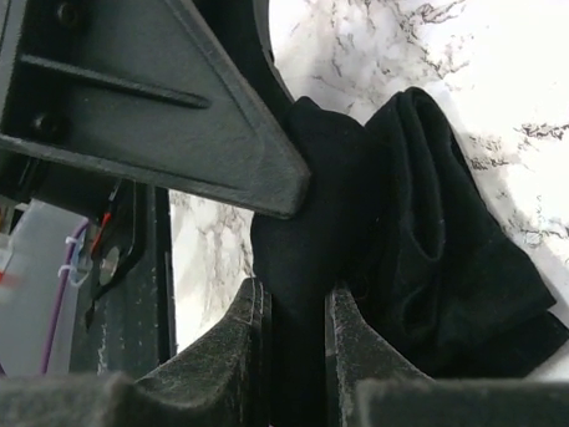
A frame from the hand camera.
Report the point-to-point distance between the surface at (557, 123) and the black underwear at (445, 263). Report lengths in centimeters. A rough figure will do. Just the number.
5
Can you estimate how far the surface at (422, 242) is from the surface at (133, 61) (centimeters)? A rough figure will do. Just the number.
10
Of the surface at (335, 349) and the black underwear at (445, 263), which one is farther from the camera?
black underwear at (445, 263)
